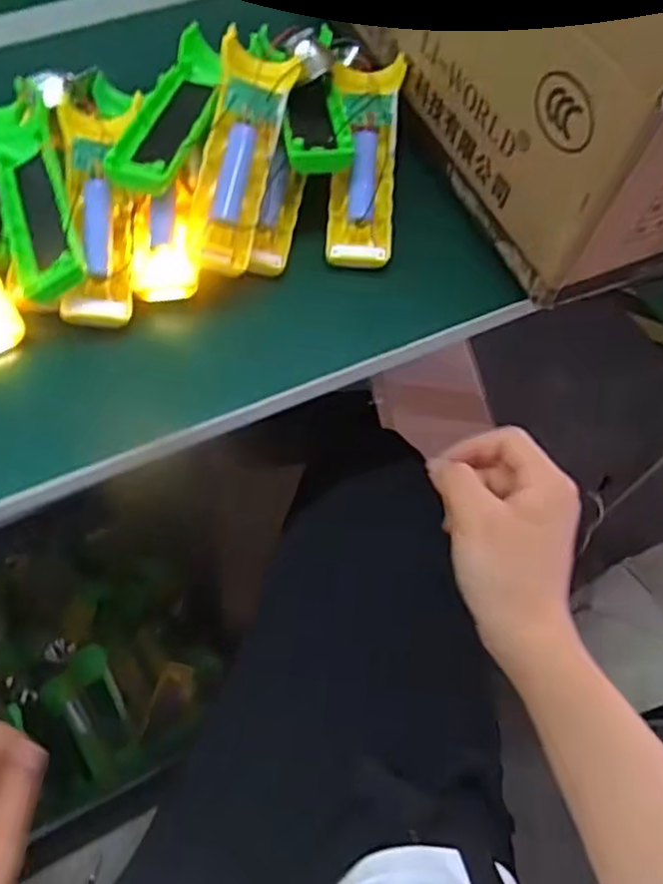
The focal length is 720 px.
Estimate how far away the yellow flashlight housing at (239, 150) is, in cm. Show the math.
Edge pixels: (262, 55), (222, 275)
Real size ≈ 14.0 cm
Size in pixels = √((262 − 222)² + (275 − 55)²) = 224 px
Distance from the camera = focal length × real size / size in pixels = 720 × 14.0 / 224 = 45.0 cm
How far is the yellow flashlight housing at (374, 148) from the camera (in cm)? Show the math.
Edge pixels: (368, 70), (362, 268)
Real size ≈ 13.5 cm
Size in pixels = √((368 − 362)² + (268 − 70)²) = 198 px
Distance from the camera = focal length × real size / size in pixels = 720 × 13.5 / 198 = 49.1 cm
